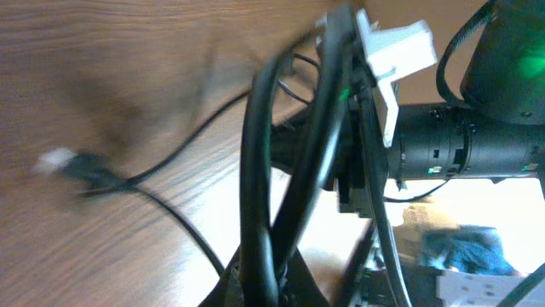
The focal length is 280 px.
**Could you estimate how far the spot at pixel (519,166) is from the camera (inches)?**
Its depth is about 7.1 inches.

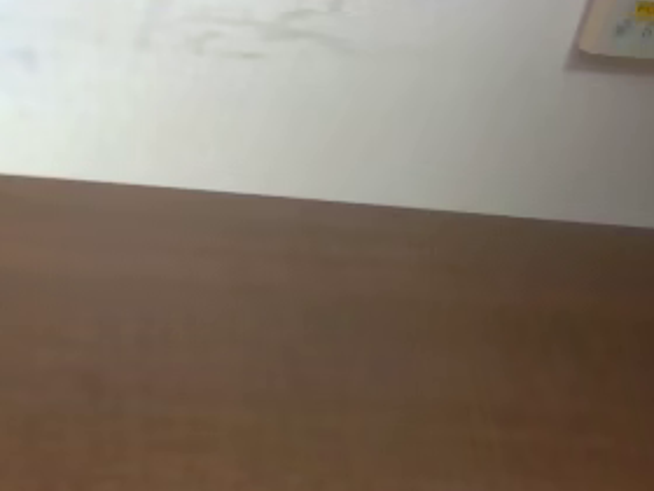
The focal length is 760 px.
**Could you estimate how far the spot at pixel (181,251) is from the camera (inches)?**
Its depth is about 20.9 inches.

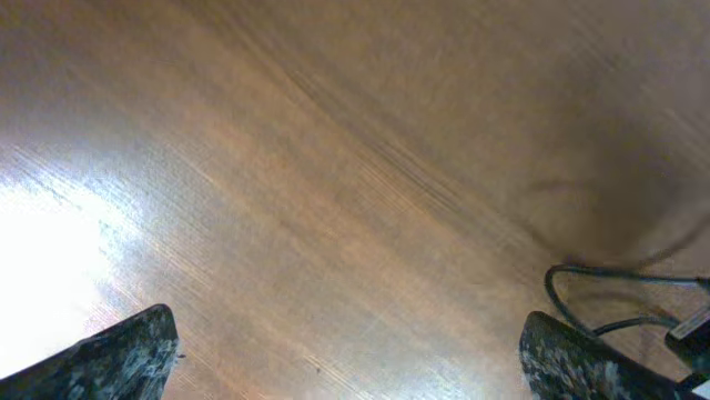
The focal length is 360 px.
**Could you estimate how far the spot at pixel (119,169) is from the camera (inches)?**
Its depth is about 12.1 inches.

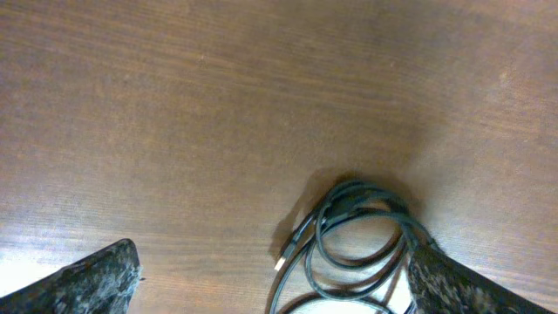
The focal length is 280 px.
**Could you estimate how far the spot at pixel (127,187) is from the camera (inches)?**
Its depth is about 9.5 inches.

